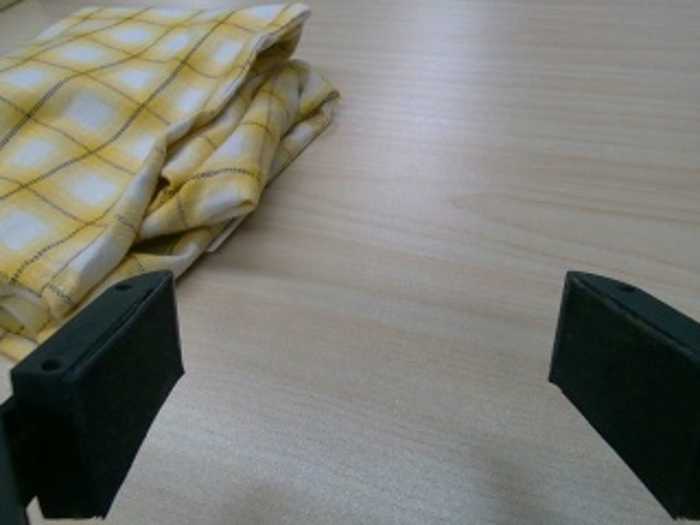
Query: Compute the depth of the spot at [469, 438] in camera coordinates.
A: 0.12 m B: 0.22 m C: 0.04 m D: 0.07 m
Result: A
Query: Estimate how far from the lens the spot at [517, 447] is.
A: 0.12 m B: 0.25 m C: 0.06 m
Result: A
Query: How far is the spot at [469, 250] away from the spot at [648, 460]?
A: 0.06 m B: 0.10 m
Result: B
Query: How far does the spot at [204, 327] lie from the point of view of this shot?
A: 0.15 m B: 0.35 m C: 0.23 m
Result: A
